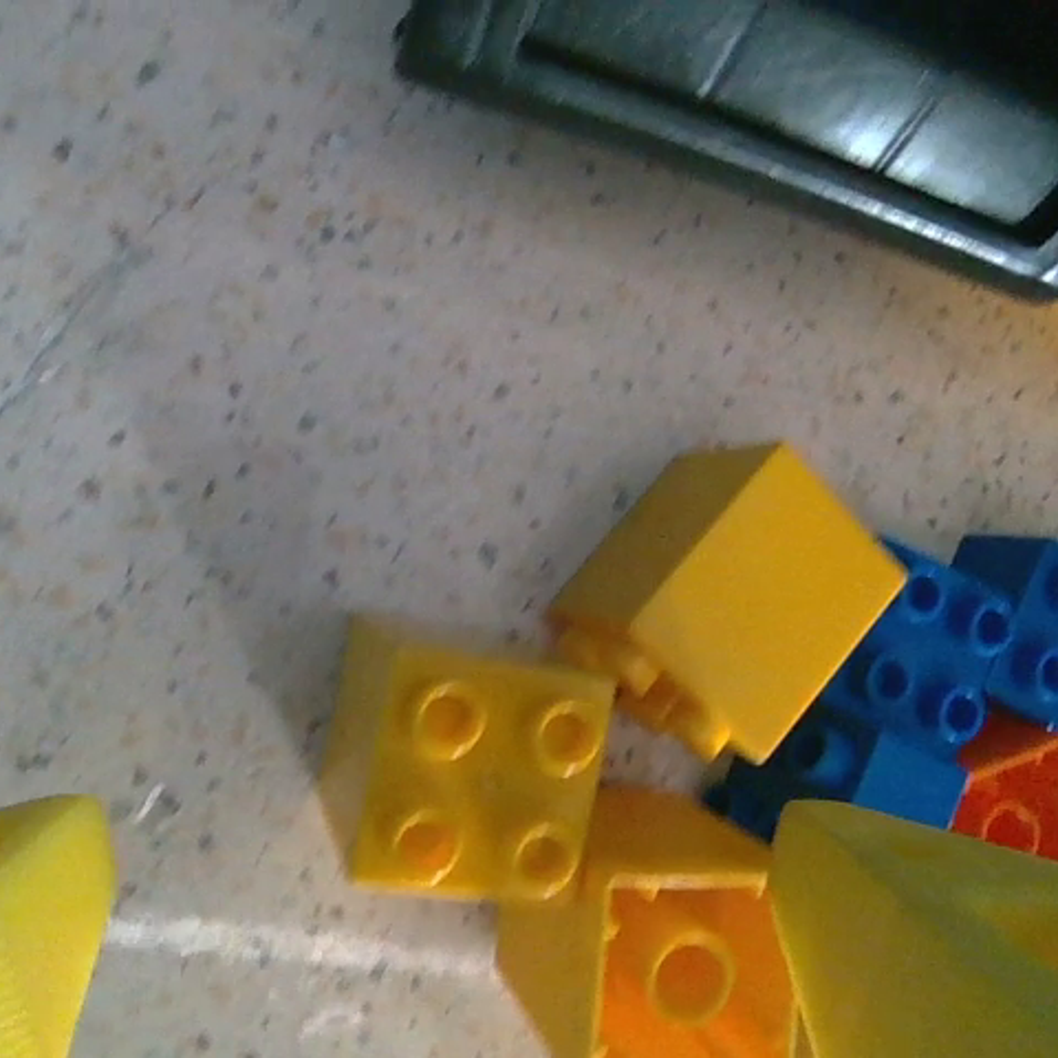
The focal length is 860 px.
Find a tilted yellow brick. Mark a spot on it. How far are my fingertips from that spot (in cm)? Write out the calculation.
Where the fingertips would meet: pixel (439, 843), depth ≈ 9.3 cm
Tilted yellow brick: pixel (726, 585), depth ≈ 12.7 cm
Ahead = object depth - fingertip depth = 12.7 - 9.3 = 3.4 cm
Right of the fingertips ≈ 4.3 cm
Down from the fingertips ≈ -2.6 cm
Distance = √(ahead² + right² + down²) = √(3.4² + 4.3² + (-2.6)²) = 6.1 cm
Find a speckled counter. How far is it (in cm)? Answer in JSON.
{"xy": [54, 329], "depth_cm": 13.5}
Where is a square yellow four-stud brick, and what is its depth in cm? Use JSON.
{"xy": [470, 787], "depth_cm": 11.0}
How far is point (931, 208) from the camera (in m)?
0.13
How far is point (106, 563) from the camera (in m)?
0.14
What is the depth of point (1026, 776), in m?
0.15
